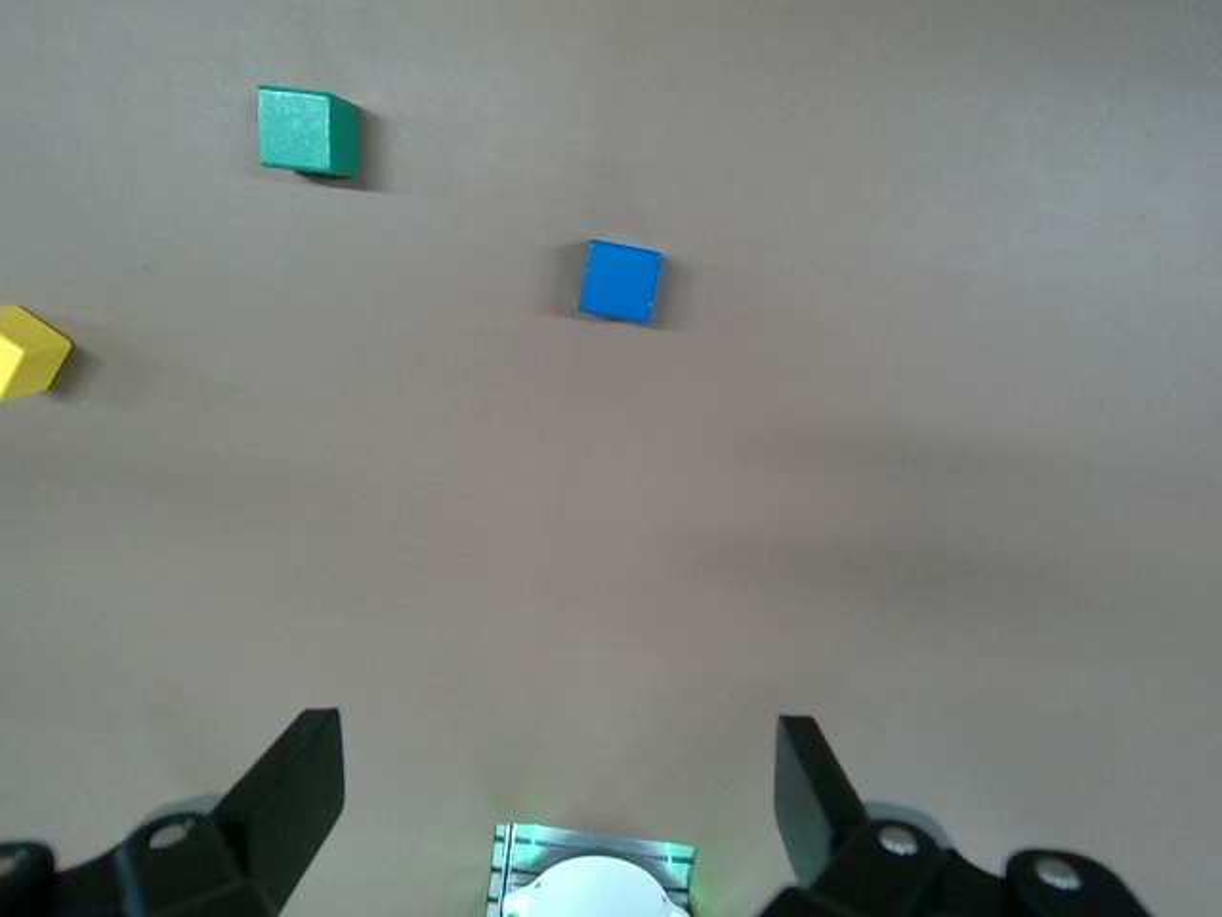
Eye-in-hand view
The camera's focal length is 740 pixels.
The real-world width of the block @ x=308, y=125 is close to 6.4 centimeters.
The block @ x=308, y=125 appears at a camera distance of 48.3 centimeters.
